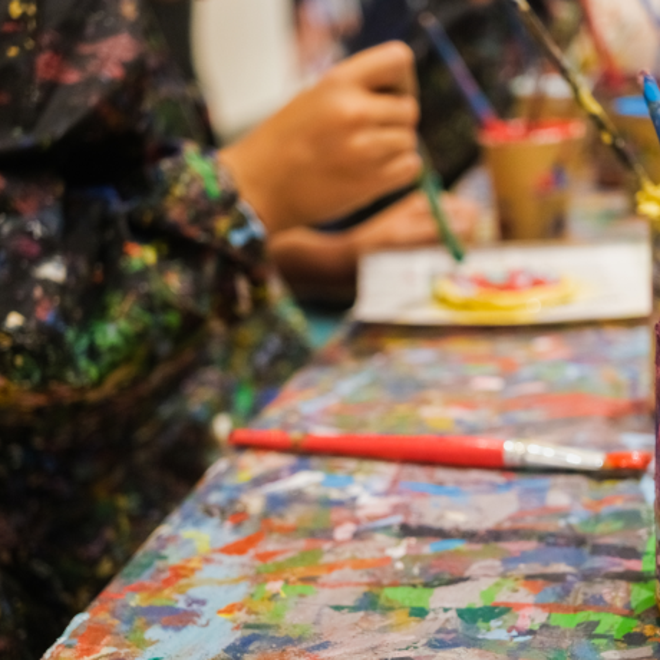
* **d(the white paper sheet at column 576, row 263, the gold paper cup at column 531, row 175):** 11.1cm
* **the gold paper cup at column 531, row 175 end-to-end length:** 8.7cm
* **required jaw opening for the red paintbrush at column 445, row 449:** 1.3cm
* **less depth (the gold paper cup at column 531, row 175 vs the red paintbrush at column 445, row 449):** The red paintbrush
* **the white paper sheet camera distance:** 93.2cm
